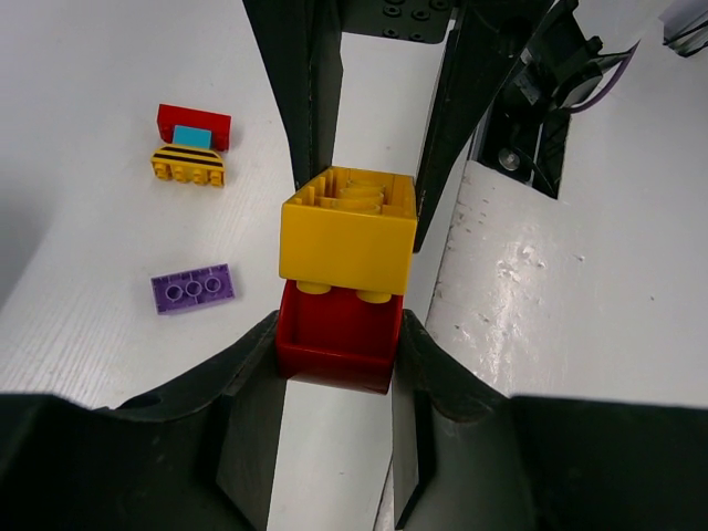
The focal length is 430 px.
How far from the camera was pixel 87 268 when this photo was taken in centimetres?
36.6

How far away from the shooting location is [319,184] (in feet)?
0.419

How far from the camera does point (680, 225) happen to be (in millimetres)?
578

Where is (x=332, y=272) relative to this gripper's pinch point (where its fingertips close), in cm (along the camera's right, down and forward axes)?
(0.1, -1.7, -4.4)

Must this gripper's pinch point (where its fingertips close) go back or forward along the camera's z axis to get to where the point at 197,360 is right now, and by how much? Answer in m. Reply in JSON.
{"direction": "forward", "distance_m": 0.225}

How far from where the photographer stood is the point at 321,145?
0.459 ft

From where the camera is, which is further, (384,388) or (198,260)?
(198,260)

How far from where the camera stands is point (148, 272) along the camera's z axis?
0.379m

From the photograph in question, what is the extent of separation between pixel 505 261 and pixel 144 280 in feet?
1.219

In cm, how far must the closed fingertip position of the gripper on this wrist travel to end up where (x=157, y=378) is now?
27.3

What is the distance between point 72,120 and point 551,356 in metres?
0.537

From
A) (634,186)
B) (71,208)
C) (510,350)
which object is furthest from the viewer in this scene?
(634,186)

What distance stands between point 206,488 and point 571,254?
1.758ft

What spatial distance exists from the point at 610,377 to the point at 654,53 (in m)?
0.508

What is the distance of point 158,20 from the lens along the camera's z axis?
43.8 centimetres

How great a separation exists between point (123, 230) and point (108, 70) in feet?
0.536

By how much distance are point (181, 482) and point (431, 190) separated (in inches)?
4.20

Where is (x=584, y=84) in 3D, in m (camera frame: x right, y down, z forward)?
(0.234, -0.187, 0.425)

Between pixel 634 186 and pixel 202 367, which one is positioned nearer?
pixel 202 367

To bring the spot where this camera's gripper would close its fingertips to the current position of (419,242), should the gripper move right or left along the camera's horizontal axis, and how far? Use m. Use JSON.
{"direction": "right", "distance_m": 0.030}

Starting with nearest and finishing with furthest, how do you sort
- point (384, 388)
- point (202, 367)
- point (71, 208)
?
point (202, 367) → point (384, 388) → point (71, 208)

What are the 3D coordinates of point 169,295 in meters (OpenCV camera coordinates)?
(-0.151, 0.020, 0.363)

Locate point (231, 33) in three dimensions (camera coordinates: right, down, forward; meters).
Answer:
(-0.126, -0.255, 0.457)

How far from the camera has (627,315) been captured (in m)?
0.518

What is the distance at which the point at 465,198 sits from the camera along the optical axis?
491mm

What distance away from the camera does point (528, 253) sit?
49.8cm
